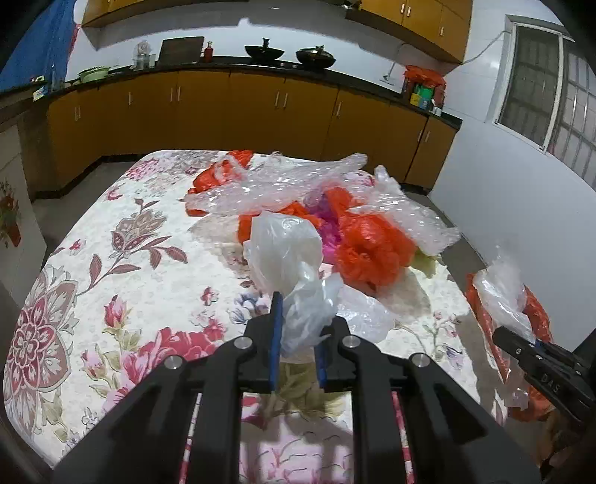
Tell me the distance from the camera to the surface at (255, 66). The depth is 116.1 centimetres.
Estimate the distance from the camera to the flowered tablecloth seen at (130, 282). Roughly 17.7 centimetres from the viewpoint.
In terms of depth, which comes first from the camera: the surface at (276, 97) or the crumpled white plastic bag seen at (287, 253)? The crumpled white plastic bag seen at (287, 253) is the nearer one.
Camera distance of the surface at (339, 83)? Roughly 129.0 centimetres from the viewpoint.
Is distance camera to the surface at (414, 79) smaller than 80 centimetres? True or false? False.
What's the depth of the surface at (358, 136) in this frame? Looks like 155.9 centimetres.
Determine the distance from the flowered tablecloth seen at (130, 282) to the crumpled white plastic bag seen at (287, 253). I get 16.8 centimetres.
